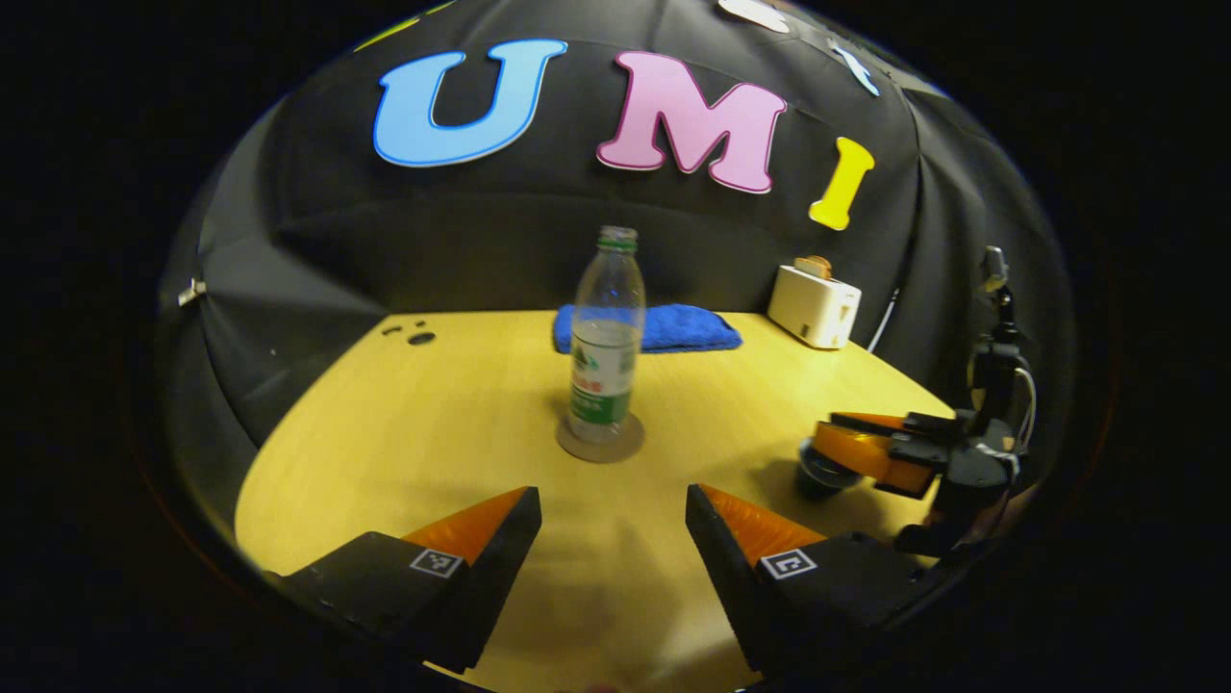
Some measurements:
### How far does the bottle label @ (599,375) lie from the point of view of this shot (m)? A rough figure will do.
Looks like 0.26 metres.

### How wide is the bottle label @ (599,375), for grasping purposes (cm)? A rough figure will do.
Somewhere near 5 centimetres.

